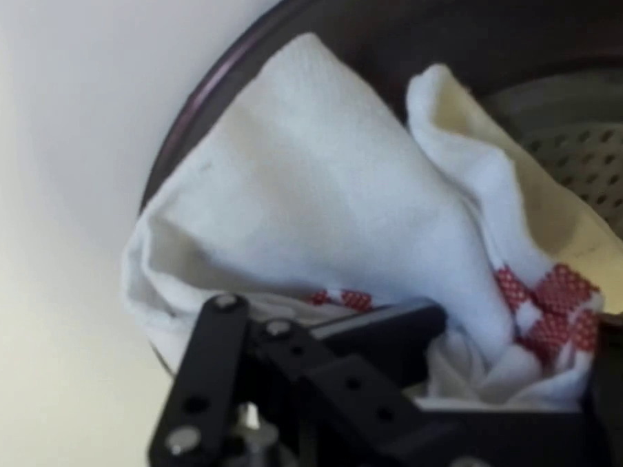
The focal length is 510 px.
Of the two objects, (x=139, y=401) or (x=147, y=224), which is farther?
(x=139, y=401)

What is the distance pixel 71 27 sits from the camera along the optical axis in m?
0.161

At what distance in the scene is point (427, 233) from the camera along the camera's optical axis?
0.435 ft

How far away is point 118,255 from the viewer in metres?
0.207

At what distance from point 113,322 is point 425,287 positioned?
0.150 meters

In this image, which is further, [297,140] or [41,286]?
[41,286]

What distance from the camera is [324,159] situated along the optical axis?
0.447 ft

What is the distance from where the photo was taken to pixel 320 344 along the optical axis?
4.33 inches

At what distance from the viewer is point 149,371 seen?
0.247m

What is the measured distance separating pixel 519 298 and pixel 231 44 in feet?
0.378

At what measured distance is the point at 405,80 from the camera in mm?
151

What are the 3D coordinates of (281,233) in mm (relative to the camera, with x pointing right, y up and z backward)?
(-8, 0, -139)

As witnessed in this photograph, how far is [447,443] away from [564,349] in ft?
0.181

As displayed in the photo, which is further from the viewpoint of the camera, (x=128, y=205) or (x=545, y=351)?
(x=128, y=205)

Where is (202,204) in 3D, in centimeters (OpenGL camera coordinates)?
(-3.0, 0.8, -14.1)

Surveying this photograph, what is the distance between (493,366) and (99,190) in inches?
5.87

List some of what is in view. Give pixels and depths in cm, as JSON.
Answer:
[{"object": "cloth", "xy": [168, 279], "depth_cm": 13.9}]

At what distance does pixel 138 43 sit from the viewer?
167 millimetres
